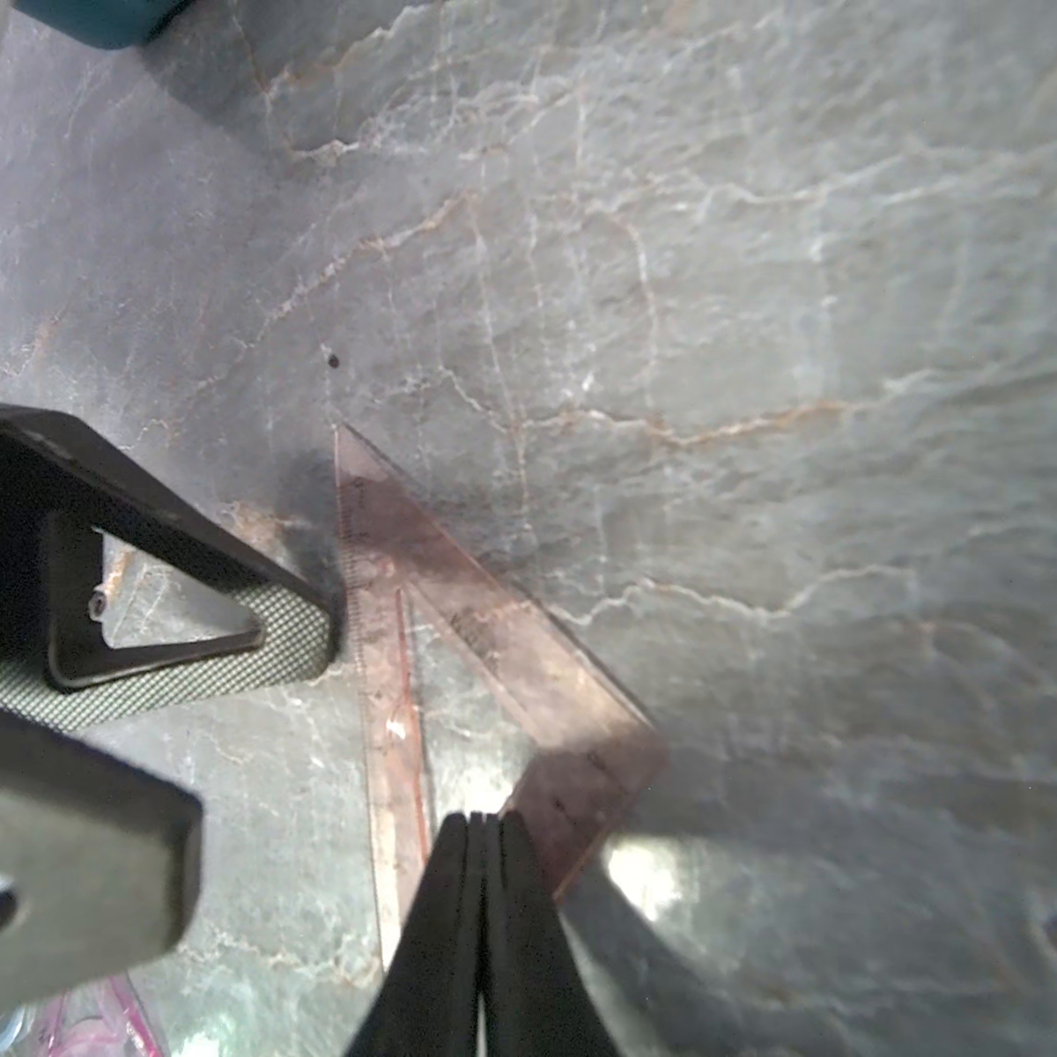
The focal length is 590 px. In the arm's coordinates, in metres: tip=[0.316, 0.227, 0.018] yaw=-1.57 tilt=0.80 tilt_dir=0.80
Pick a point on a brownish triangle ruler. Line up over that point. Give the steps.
Brownish triangle ruler: pixel (597, 761)
Where the gripper would land: (511, 830)
Error right in the picture ~ 0.017 m
Error up in the picture ~ 0.015 m
Picture right, in the arm's axes = (cos(yaw), sin(yaw)) = (cos(-1.57), sin(-1.57)) = (0.001, -1.000)
Picture up, in the arm's axes = (-sin(yaw), cos(yaw)) = (1.000, 0.001)
Move = error right * picture right + error up * picture up = 0.017 * (0.001, -1.000) + 0.015 * (1.000, 0.001) = (0.015, -0.017) m
Goal = tip + move = (0.316, 0.227) + (0.015, -0.017) = (0.331, 0.210) m
Length of the move = sqrt(0.015**2 + (-0.017)**2) = 0.023 m
Lined up to begin with (within 0.02 m)? 0.023 >= 0.02, so no
